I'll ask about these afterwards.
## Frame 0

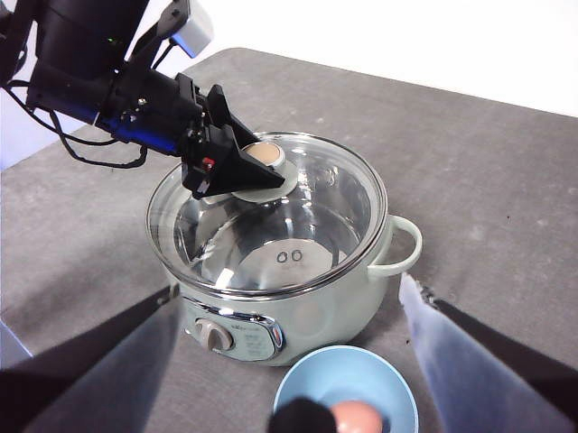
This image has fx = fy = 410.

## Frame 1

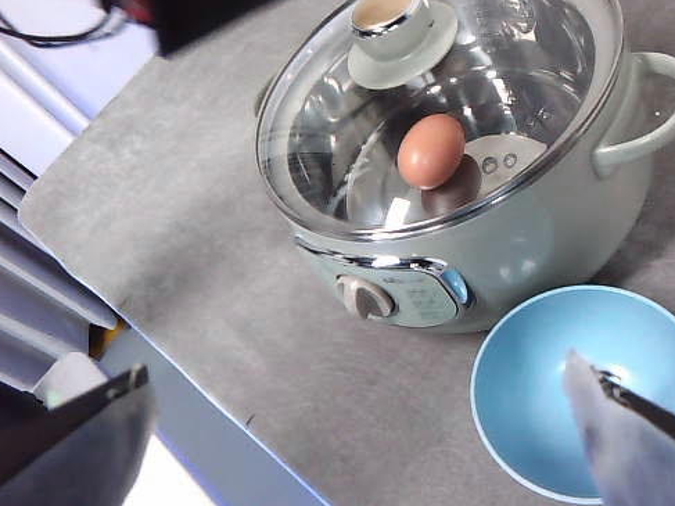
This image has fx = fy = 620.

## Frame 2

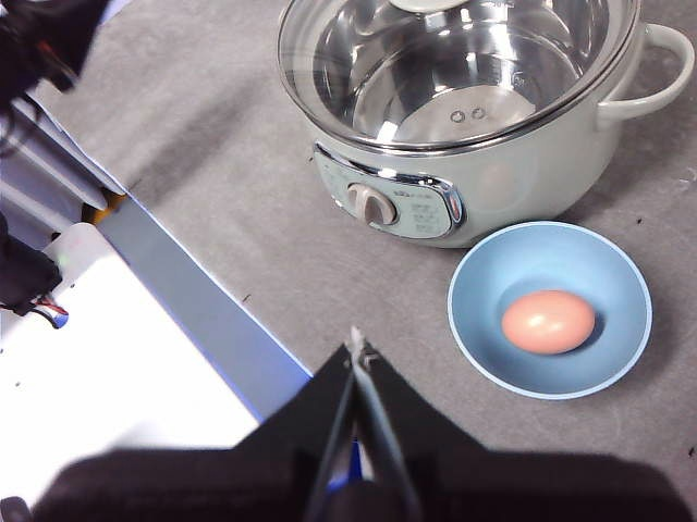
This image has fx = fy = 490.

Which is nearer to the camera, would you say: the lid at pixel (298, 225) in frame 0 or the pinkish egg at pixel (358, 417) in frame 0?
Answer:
pinkish egg
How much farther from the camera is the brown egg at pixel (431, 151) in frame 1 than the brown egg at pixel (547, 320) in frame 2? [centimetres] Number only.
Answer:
10.3
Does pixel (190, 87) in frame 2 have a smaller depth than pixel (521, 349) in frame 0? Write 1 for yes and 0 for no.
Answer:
0
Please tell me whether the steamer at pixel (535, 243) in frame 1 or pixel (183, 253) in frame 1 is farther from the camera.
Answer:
pixel (183, 253) in frame 1
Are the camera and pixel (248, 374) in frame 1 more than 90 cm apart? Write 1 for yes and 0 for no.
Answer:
0
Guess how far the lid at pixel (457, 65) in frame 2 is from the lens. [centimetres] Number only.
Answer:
44.0
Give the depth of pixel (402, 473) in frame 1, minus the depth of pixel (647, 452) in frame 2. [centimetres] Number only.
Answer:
9.5
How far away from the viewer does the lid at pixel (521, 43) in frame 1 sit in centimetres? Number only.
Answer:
42.0
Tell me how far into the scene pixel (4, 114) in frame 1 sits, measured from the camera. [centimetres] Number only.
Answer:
145.0
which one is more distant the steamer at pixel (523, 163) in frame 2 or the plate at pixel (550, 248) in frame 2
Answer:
plate
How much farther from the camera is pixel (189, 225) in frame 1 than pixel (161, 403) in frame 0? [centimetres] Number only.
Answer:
23.5
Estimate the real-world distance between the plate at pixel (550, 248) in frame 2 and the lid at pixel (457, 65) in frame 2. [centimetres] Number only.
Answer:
19.4
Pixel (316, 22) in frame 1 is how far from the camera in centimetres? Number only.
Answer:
75.5
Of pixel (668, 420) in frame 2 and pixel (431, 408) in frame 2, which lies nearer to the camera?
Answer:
pixel (431, 408) in frame 2
